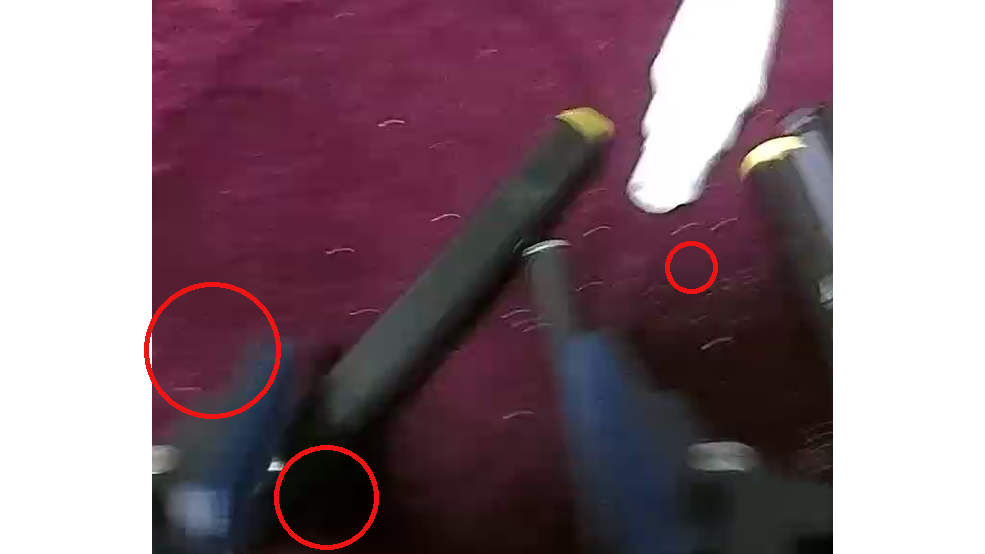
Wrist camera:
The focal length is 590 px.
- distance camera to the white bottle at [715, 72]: 0.145 metres.
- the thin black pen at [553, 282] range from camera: 0.140 metres.
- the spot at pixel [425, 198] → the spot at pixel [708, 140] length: 0.076 metres.
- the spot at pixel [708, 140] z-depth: 0.144 metres.
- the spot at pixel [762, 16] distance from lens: 0.153 metres.
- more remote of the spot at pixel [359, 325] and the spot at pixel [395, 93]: The spot at pixel [395, 93].
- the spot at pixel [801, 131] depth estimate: 0.153 metres.
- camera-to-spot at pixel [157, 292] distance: 0.140 metres.
